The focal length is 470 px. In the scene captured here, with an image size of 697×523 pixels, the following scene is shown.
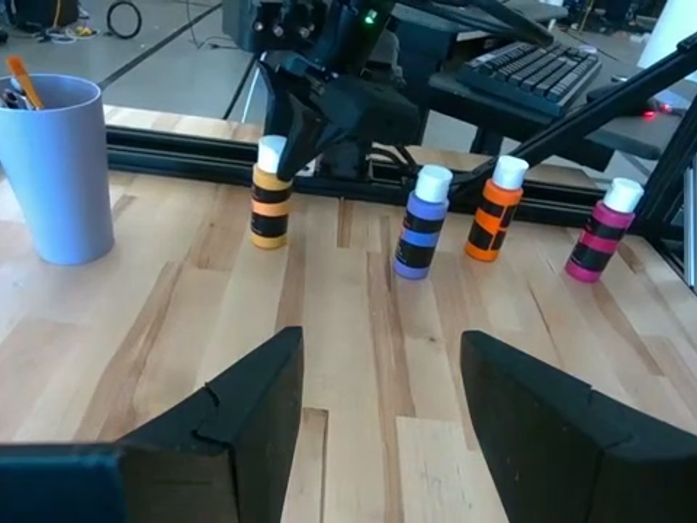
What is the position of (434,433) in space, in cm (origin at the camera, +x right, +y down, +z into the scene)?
(5.5, 10.9, 29.7)

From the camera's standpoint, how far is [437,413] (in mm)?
310

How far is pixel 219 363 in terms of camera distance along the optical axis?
0.316 m

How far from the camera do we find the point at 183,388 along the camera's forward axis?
29.7cm

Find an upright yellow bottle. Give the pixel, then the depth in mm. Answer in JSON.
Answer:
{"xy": [269, 195], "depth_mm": 398}

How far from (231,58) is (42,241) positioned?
3.802 m

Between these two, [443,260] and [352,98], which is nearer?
[352,98]

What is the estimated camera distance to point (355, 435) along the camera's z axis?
28.8cm

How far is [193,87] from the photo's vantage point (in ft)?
10.300

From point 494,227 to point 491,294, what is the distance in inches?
2.53

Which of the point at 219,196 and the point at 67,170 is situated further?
the point at 219,196

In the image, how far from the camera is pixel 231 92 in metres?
3.183

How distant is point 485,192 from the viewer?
43.7 centimetres

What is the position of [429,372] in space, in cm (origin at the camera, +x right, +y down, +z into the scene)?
(5.8, 8.0, 33.7)

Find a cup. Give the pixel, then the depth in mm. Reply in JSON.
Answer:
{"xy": [51, 166], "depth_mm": 319}

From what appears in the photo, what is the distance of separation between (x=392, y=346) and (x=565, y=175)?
451mm

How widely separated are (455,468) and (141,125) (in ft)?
1.772

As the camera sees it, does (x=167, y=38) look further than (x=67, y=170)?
Yes

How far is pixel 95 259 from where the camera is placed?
382mm
